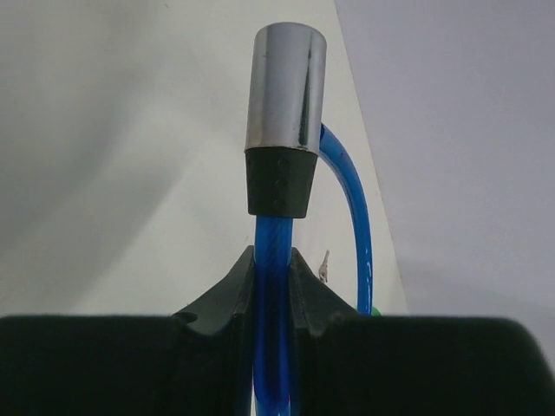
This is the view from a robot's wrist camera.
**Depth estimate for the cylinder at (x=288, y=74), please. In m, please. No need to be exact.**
~0.10 metres.

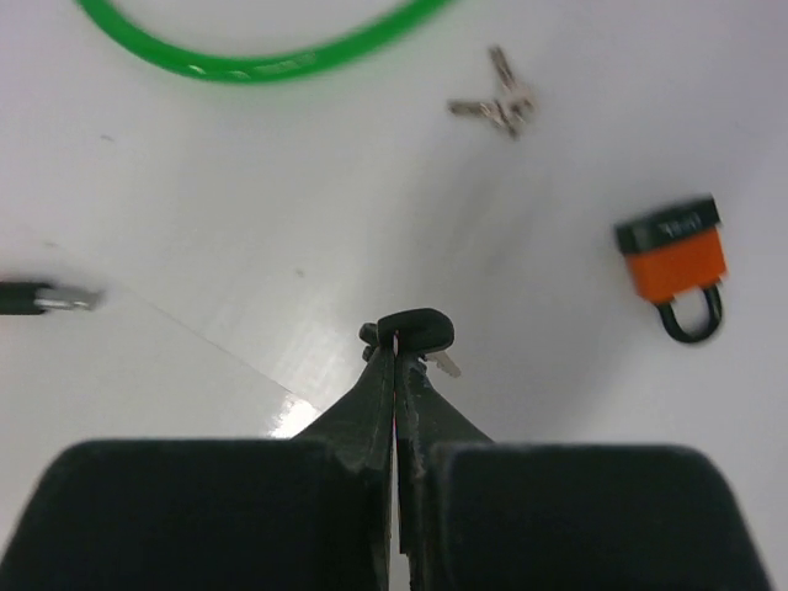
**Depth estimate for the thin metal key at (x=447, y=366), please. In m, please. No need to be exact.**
~0.24 metres.

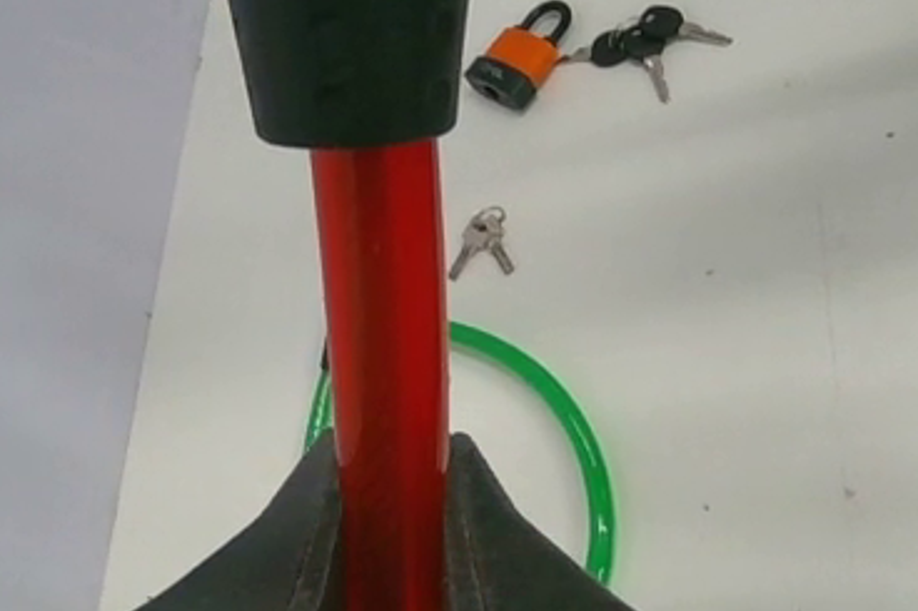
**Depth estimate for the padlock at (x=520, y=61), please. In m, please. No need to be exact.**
~0.58 metres.

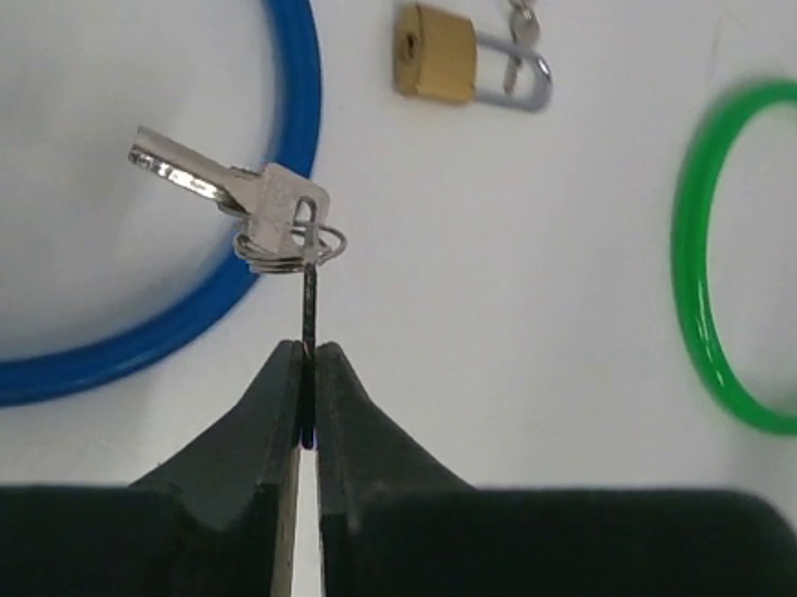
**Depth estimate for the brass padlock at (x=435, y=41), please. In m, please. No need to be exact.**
~0.23 metres.

